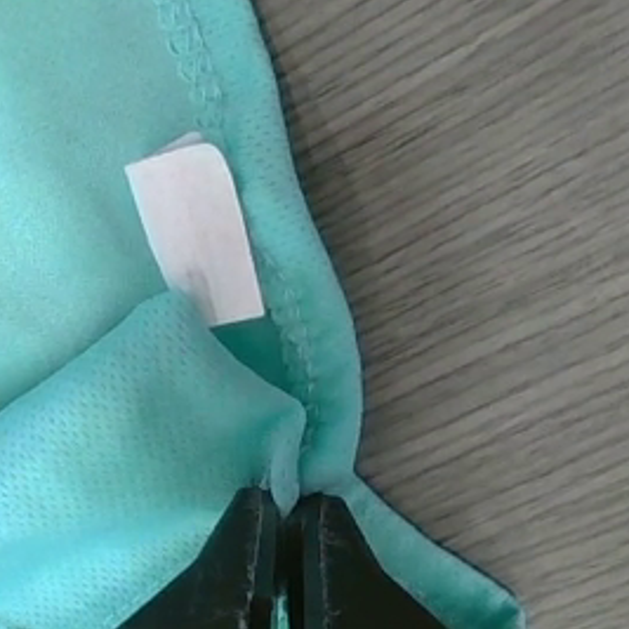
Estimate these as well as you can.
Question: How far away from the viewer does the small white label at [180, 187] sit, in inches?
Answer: 5.3 inches

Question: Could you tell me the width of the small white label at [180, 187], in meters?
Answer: 0.015 meters

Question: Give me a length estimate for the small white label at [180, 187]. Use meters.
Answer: 0.027 meters

